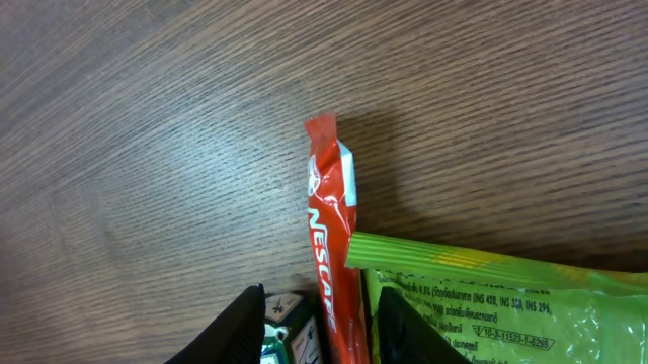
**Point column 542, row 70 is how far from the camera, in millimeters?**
103 millimeters

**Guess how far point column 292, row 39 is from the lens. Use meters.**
0.131 meters

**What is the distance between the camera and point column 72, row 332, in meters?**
0.197 meters

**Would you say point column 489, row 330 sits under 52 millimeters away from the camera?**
no

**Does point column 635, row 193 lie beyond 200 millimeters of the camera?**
no

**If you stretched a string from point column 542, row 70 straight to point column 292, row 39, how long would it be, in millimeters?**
89 millimeters

